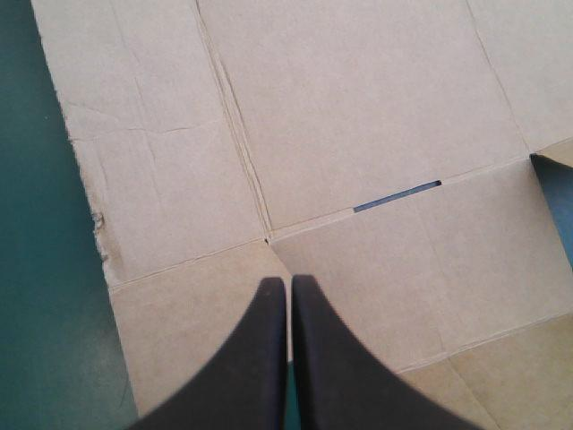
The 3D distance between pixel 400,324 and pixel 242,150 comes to 6.0 inches.
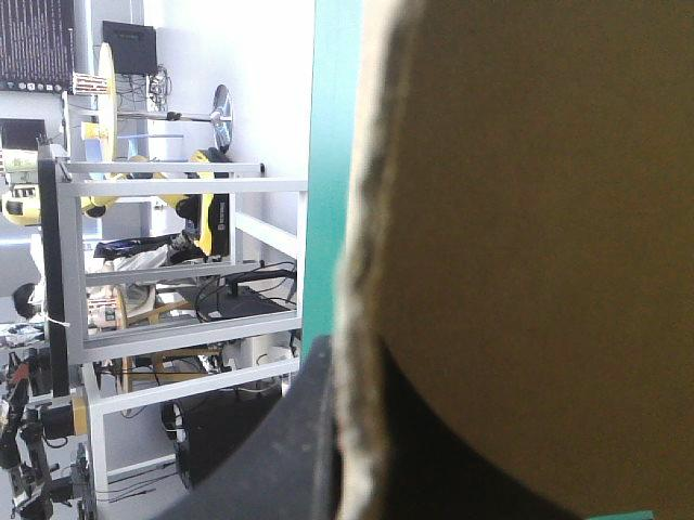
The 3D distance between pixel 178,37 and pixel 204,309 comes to 110.5 inches.
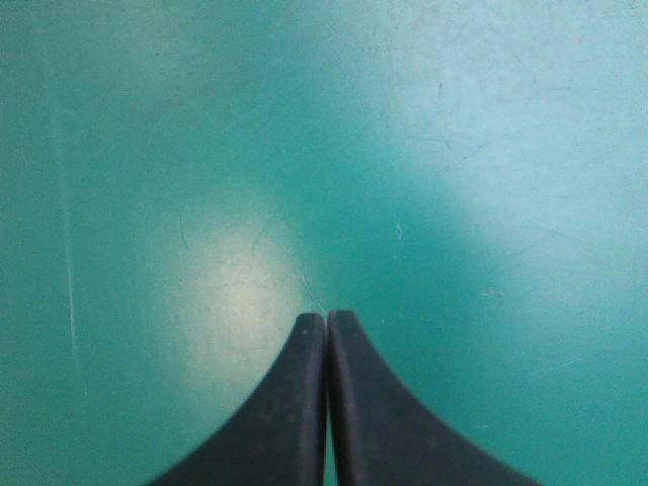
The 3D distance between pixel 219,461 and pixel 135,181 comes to 9.2 inches.
